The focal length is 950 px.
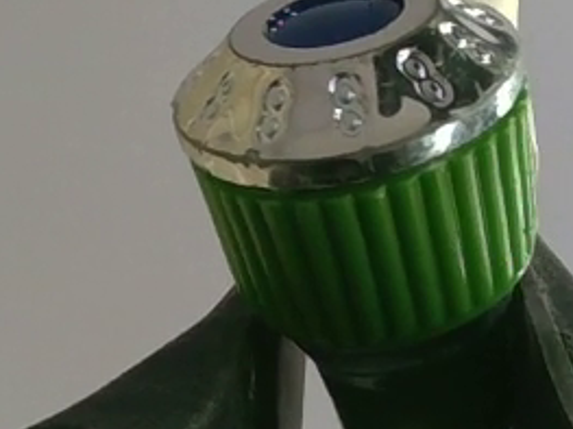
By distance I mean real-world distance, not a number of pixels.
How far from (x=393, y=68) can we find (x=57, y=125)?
589 millimetres

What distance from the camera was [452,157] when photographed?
0.091m

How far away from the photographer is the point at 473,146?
0.301 ft

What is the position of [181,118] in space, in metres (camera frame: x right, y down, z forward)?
(-0.011, -0.010, 0.101)

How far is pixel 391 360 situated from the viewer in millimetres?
103

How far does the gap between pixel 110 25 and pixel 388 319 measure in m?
0.571

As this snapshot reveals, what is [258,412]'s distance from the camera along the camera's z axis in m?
0.104

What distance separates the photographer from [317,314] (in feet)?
0.331

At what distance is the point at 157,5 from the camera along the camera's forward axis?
633 mm

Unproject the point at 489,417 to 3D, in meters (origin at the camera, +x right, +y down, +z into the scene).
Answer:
(0.024, 0.024, 0.111)

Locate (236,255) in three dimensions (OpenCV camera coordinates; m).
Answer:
(-0.005, 0.004, 0.104)

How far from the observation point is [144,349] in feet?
2.280

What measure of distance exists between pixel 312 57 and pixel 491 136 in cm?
2.0

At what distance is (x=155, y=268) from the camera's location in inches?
26.72

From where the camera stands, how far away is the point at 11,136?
0.663 meters
